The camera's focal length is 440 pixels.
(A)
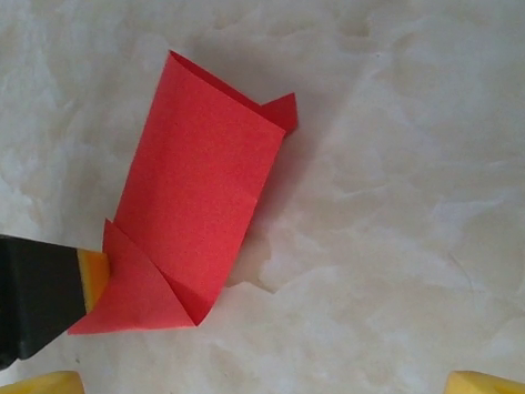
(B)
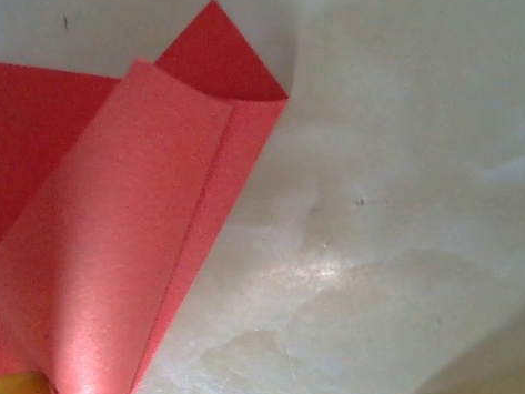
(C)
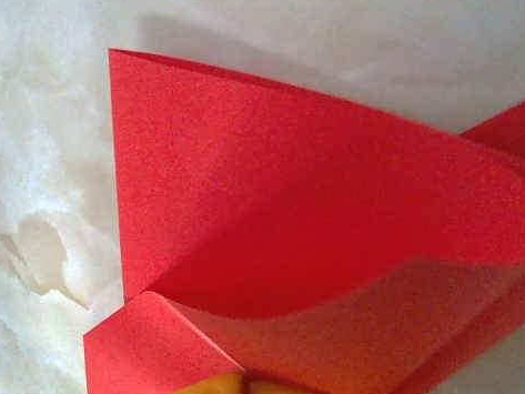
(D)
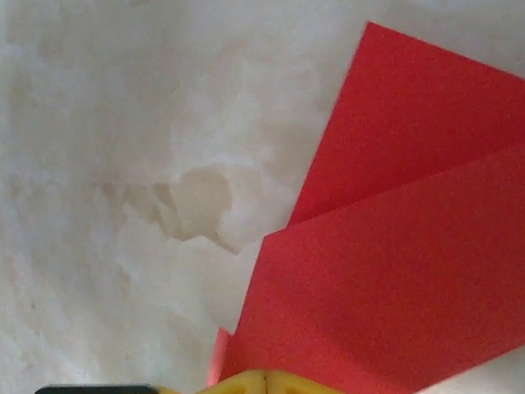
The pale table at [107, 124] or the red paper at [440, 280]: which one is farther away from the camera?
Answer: the pale table
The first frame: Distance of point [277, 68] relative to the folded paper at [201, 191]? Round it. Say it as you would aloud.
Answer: six centimetres
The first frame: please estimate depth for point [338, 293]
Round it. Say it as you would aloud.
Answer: seventeen centimetres
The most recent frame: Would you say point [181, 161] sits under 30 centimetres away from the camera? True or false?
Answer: true
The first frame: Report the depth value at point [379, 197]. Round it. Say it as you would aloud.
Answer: sixteen centimetres
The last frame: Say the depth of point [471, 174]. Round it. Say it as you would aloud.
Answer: nine centimetres
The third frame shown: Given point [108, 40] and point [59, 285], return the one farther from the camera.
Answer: point [59, 285]
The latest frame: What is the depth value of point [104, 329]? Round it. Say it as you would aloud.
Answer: twenty centimetres
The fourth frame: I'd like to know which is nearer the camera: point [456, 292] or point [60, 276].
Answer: point [456, 292]
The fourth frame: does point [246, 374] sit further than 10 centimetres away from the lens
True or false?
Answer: false
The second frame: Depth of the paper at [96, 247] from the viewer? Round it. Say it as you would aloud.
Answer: seven centimetres
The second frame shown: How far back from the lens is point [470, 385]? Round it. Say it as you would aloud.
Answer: seven centimetres
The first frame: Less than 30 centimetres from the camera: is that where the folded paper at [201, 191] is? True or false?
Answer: true
